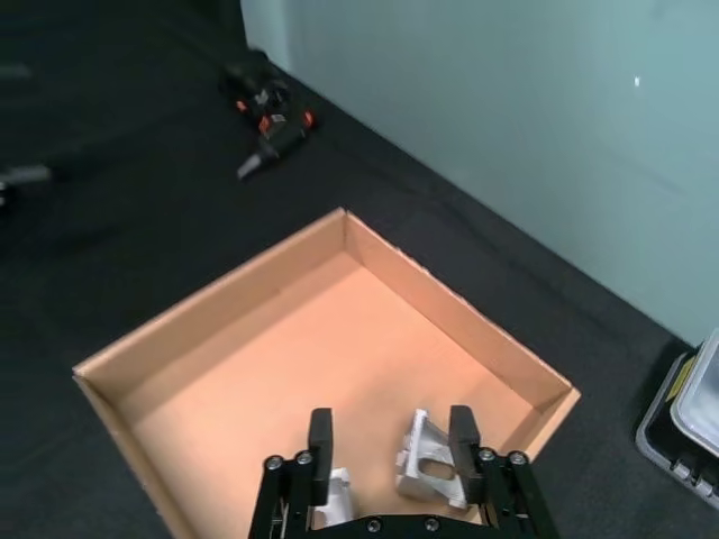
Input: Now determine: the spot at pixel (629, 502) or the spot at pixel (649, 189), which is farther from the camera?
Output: spot at pixel (649, 189)
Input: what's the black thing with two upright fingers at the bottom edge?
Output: the gripper
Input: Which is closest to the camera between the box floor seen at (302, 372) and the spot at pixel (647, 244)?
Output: box floor seen at (302, 372)
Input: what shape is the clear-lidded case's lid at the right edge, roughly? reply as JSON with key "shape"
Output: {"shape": "rectangular with rounded corners"}
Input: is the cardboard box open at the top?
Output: Yes, the cardboard box is open at the top.
